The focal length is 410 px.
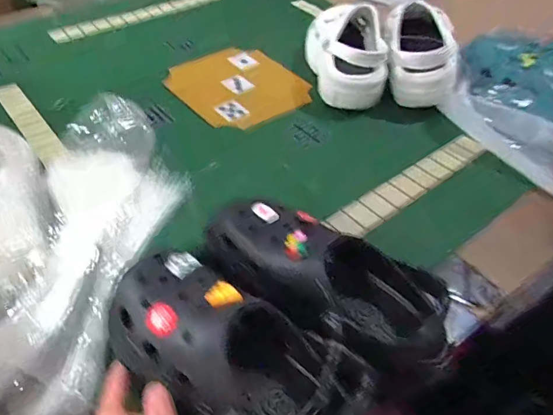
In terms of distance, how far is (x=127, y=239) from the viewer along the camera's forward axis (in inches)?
17.47

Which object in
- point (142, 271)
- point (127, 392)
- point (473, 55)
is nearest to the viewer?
point (127, 392)

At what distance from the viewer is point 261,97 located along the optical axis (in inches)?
27.35

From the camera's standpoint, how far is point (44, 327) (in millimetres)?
349

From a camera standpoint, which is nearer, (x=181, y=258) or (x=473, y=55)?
(x=181, y=258)

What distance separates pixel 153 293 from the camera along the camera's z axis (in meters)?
0.332

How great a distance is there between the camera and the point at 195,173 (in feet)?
1.788

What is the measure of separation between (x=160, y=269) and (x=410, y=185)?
1.245ft

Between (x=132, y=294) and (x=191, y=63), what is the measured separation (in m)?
0.533

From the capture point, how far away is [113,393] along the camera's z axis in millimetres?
295

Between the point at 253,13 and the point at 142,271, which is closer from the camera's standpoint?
the point at 142,271

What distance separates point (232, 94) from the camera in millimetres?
698

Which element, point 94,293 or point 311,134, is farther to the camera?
point 311,134

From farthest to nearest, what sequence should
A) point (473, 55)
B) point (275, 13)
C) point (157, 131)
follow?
point (275, 13) → point (473, 55) → point (157, 131)

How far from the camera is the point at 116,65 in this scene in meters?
0.697

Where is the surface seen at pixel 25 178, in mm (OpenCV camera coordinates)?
(-307, -36, 467)

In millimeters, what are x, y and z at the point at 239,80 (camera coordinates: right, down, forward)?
(-69, -221, 718)

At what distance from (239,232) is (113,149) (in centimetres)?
24.1

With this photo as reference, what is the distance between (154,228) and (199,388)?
0.223 meters

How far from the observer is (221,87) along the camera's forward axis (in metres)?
0.713

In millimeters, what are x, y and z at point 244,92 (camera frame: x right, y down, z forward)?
(-58, -194, 702)

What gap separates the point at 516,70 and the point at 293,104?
330 millimetres

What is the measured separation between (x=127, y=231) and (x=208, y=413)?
0.768 feet
